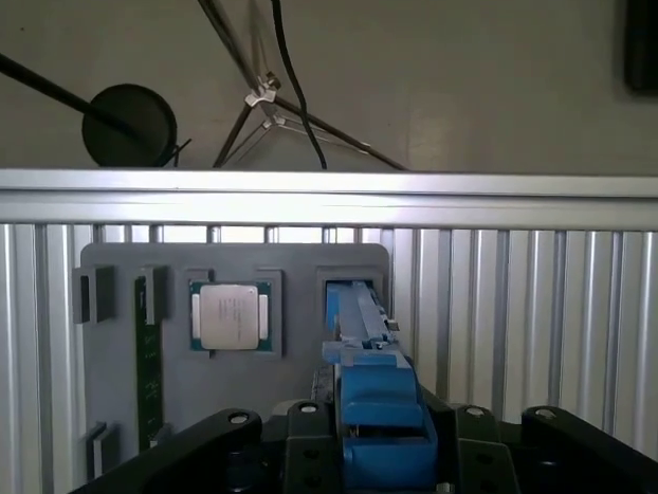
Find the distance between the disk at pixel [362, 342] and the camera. It's roughly 0.147 m from the lens.
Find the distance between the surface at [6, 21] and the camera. It's roughly 1.084 m from the lens.
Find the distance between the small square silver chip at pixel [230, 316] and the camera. It's roughly 0.263 m from the lens.
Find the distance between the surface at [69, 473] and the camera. It's roughly 0.279 m from the lens.
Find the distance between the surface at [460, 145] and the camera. It's roughly 1.108 m from the lens.
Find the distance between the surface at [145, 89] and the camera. It's roughly 1.031 m from the lens.
